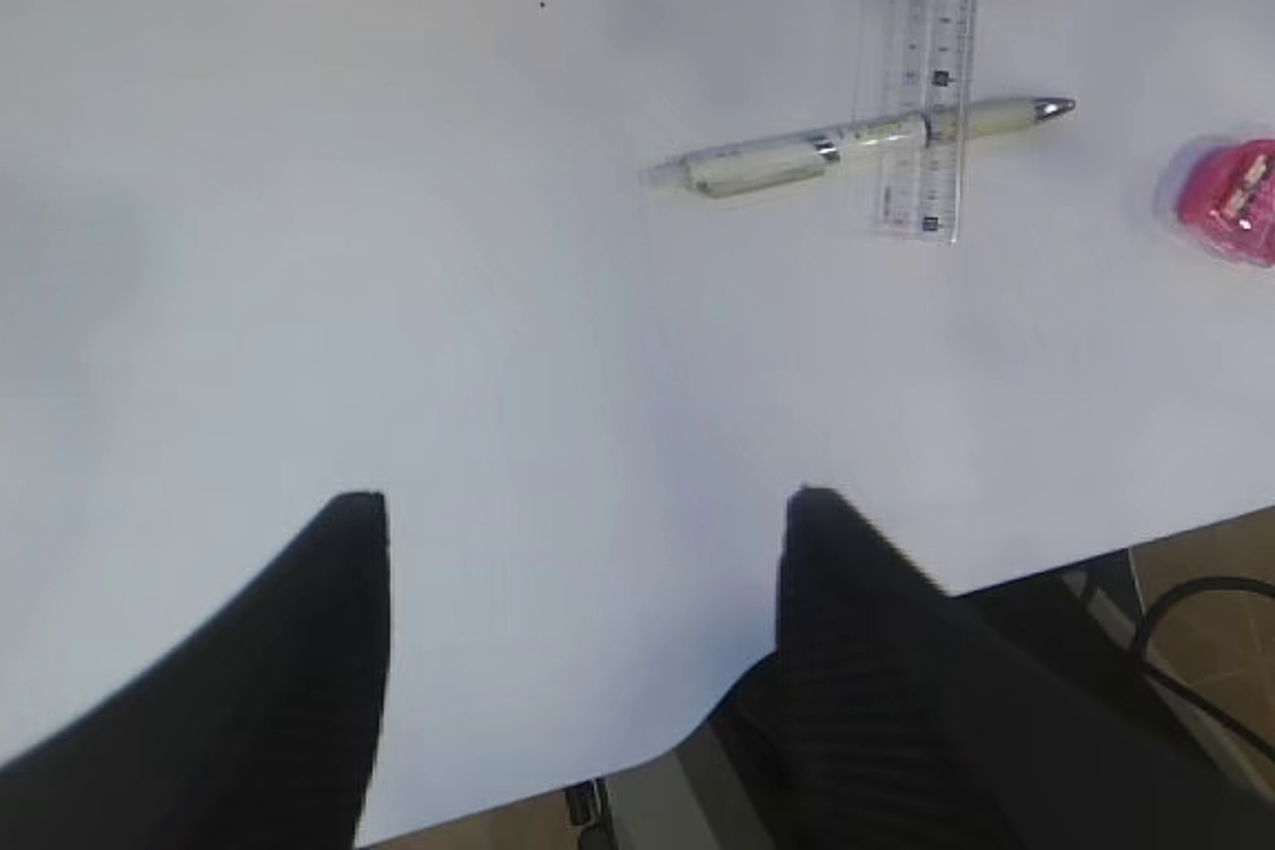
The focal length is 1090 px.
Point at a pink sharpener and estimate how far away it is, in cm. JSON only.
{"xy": [1227, 196], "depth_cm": 37.3}
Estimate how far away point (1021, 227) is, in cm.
38.1
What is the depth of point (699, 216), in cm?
37.4
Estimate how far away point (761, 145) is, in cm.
37.3
